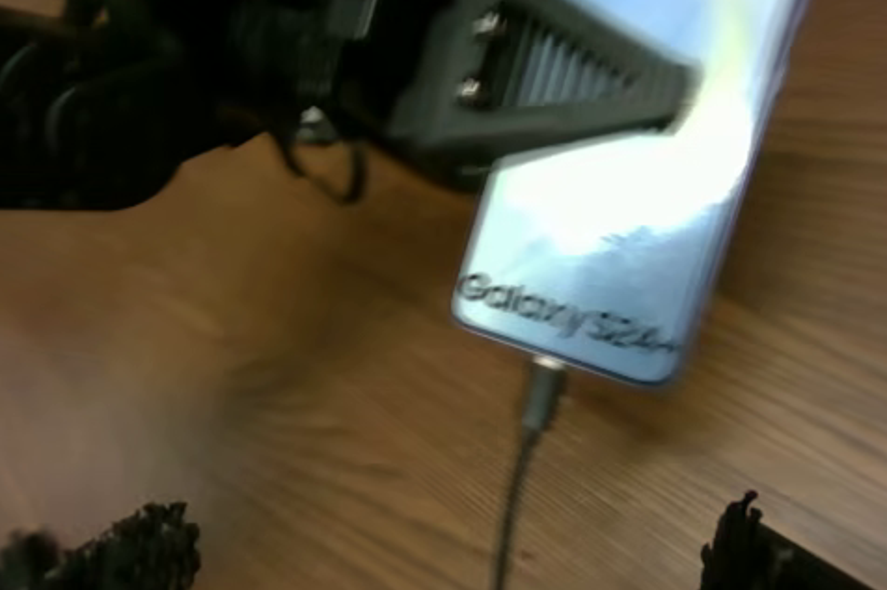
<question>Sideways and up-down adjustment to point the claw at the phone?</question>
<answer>right 44 mm / up 22 mm</answer>
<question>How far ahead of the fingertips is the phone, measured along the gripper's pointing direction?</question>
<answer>roughly 109 mm</answer>
